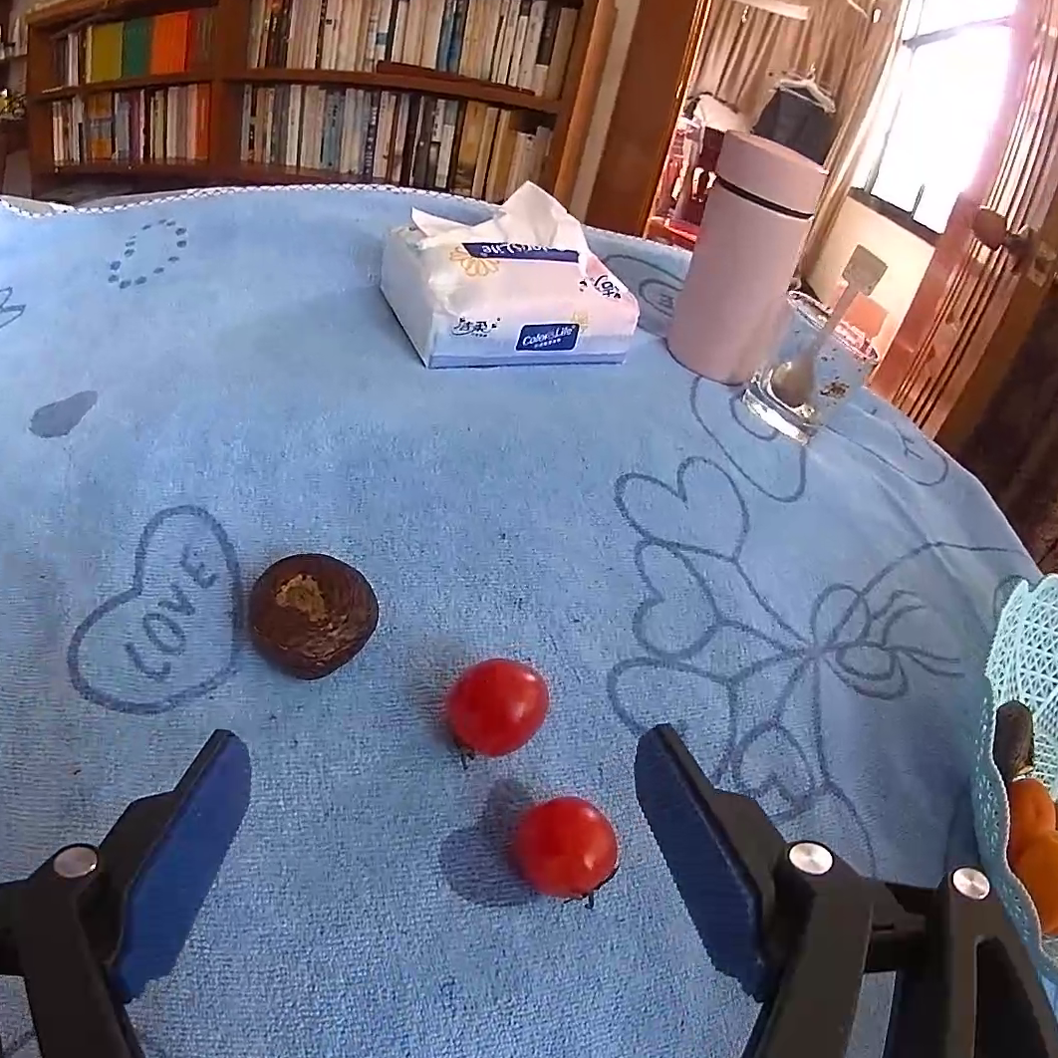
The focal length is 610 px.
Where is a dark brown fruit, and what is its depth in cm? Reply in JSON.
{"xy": [312, 616], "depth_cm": 17.1}
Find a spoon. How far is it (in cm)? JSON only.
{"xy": [808, 380], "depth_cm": 31.3}
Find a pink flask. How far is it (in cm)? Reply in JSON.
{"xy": [748, 255], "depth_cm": 28.5}
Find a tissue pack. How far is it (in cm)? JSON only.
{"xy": [509, 310], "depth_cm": 28.1}
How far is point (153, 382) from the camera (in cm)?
25.2
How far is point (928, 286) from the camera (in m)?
1.041
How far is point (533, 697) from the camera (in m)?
0.164
